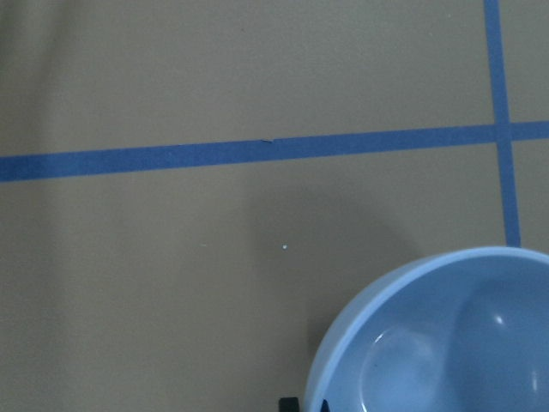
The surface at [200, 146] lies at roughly 0.178 metres from the camera.
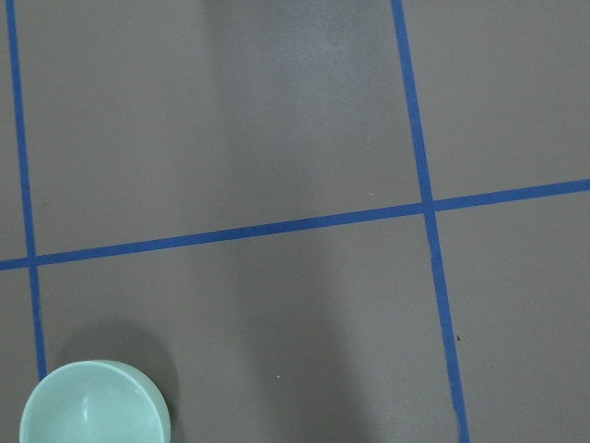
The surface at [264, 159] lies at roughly 0.411 metres from the camera.
